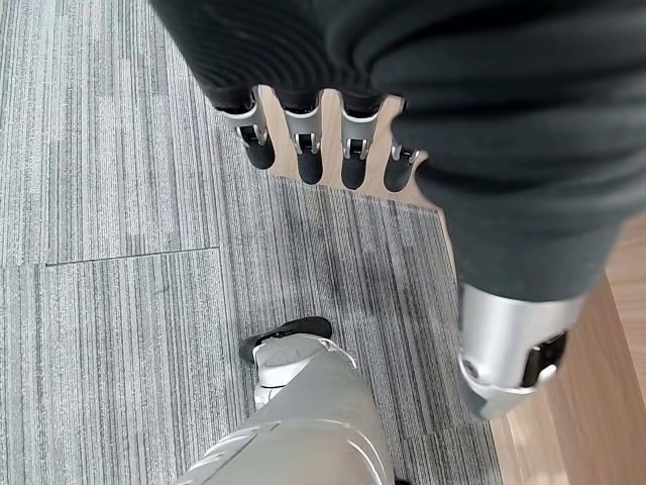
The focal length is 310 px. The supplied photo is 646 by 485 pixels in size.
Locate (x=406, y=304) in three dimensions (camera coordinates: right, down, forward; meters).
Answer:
(0.166, 0.097, 0.691)

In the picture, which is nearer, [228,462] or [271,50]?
[271,50]

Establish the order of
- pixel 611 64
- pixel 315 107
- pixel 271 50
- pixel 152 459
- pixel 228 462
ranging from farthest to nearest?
pixel 152 459
pixel 315 107
pixel 228 462
pixel 271 50
pixel 611 64

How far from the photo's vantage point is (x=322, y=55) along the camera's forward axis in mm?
76

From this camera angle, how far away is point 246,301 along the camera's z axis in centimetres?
62.6

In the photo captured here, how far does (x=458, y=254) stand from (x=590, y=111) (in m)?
0.045

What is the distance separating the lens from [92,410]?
0.543 metres

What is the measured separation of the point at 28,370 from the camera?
53.8 centimetres

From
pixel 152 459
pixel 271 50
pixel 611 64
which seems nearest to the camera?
pixel 611 64

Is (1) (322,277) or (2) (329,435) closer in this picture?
(2) (329,435)

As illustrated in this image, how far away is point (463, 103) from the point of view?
63 mm

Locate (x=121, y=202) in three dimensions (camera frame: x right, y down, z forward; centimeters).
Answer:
(-40.8, -11.3, 62.3)

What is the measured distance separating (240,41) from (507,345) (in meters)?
0.107

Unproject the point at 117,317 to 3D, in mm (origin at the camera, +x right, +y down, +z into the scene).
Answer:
(-387, 105, 579)

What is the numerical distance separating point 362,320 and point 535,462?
1.392 ft

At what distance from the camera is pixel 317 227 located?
0.686 metres

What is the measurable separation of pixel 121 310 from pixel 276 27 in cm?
64.8

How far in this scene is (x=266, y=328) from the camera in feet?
2.044

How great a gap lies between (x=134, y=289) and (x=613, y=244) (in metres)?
0.679

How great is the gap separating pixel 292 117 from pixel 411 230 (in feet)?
2.012

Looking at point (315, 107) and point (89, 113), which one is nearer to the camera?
point (315, 107)

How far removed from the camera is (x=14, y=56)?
645 mm

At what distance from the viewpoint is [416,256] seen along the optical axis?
0.719 m
